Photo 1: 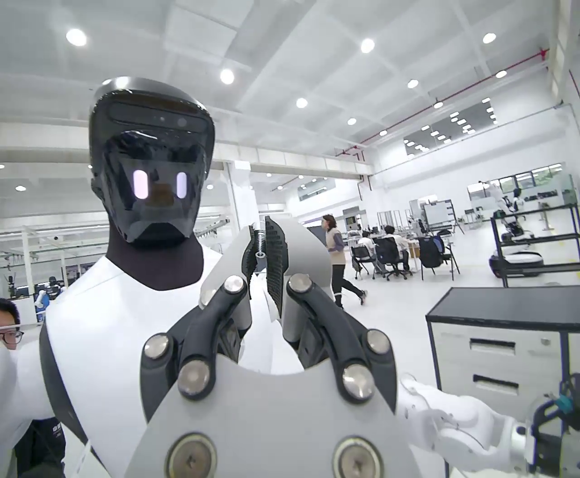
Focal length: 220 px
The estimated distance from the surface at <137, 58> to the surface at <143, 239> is 4.24 m.
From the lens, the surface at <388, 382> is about 0.06 m away.
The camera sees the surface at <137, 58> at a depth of 3.08 m.
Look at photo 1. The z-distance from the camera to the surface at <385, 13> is 3.05 m.
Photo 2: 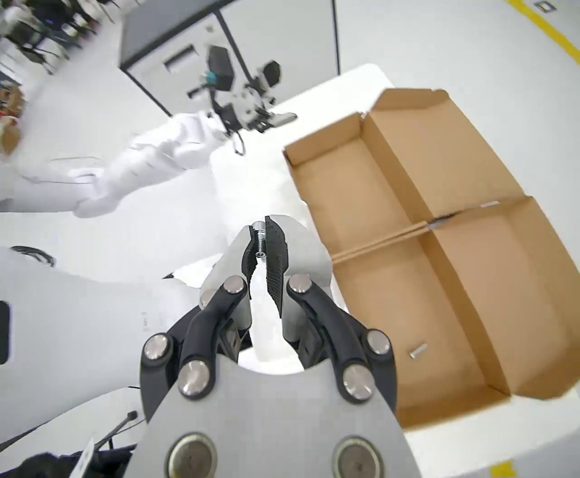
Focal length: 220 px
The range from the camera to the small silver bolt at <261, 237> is 0.12 m.
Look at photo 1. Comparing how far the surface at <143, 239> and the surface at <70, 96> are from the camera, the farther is the surface at <70, 96>.
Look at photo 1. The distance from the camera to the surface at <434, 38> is 3.52 m.
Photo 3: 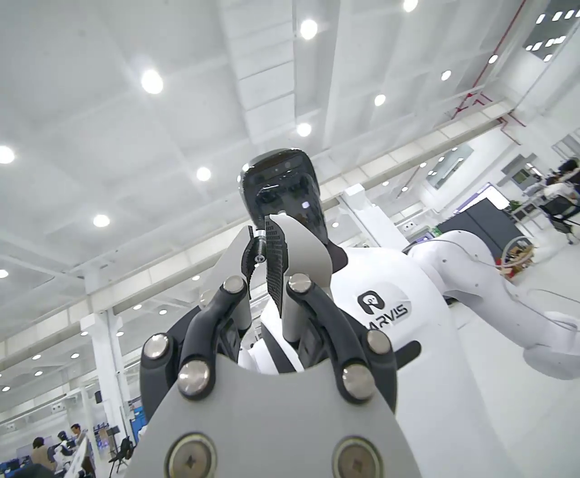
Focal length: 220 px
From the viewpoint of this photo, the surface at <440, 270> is 0.37 m away.
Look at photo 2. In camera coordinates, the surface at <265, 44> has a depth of 0.72 m.
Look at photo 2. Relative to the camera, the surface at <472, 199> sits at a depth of 0.45 m.
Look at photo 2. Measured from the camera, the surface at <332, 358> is 0.06 m away.
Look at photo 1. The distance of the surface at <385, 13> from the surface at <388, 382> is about 4.82 m.
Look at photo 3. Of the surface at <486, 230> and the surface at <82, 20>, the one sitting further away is the surface at <486, 230>.
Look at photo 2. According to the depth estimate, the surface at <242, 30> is 0.67 m from the camera.
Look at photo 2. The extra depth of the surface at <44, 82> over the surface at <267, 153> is 2.21 m.
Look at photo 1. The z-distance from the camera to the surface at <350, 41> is 3.43 m.
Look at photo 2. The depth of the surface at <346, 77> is 0.65 m.
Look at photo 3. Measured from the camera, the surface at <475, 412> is 0.27 m away.
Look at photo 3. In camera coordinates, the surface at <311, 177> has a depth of 0.41 m.
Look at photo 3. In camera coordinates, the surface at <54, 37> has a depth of 1.70 m.
